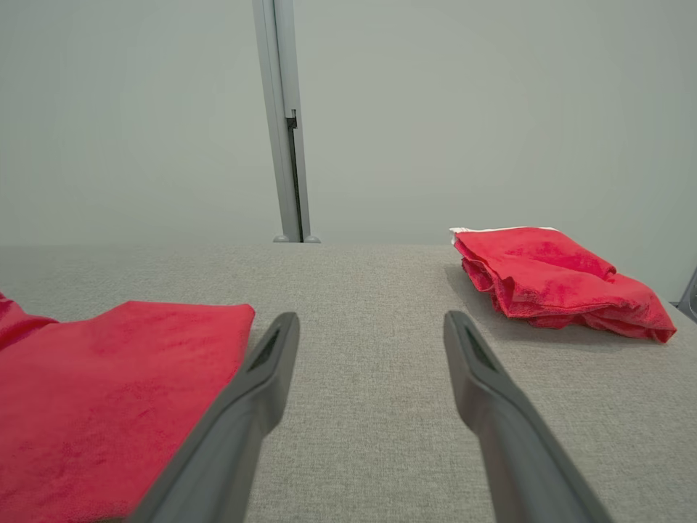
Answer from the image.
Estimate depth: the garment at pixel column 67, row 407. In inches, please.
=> 7.8 inches
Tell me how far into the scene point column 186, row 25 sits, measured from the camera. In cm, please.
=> 69.0 centimetres
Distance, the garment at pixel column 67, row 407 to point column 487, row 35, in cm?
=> 79.0 centimetres
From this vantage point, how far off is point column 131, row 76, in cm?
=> 73.0 centimetres
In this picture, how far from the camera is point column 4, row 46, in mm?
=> 717 millimetres
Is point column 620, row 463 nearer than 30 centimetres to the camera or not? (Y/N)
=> Y
